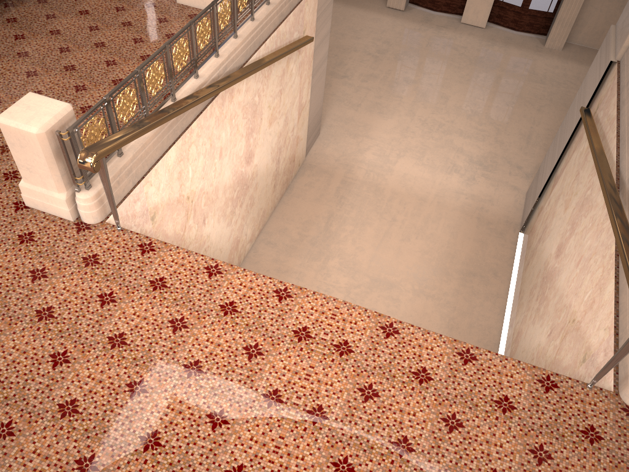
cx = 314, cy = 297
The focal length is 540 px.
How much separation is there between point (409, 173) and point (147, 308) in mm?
6940

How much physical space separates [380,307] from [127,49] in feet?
14.9

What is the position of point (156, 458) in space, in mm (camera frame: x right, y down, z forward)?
(-932, 946, 3188)

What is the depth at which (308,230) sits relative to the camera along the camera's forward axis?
8.64 m

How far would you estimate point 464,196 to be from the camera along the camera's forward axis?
9439mm

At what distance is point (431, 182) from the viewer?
961cm

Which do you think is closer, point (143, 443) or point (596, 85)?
point (143, 443)

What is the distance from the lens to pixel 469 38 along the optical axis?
13.0 m

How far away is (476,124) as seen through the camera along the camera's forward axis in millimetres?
10836

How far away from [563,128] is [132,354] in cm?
738

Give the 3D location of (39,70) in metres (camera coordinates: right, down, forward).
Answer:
(-2.82, -2.33, 5.55)

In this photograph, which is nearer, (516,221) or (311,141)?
(516,221)

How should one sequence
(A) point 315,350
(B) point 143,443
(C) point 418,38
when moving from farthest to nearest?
1. (C) point 418,38
2. (A) point 315,350
3. (B) point 143,443

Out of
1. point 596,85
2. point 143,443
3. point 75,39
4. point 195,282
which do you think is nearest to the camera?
point 143,443

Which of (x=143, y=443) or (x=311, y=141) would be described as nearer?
(x=143, y=443)

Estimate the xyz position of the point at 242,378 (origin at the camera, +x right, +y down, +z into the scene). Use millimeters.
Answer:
(-475, 527, 3559)

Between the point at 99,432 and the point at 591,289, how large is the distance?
419cm

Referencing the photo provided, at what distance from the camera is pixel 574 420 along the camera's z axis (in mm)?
3561

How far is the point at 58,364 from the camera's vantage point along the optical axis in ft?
11.5

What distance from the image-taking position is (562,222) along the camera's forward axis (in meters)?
6.69

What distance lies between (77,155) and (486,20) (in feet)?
40.8

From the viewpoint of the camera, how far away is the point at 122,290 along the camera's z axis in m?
3.92

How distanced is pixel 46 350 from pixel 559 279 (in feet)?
16.7
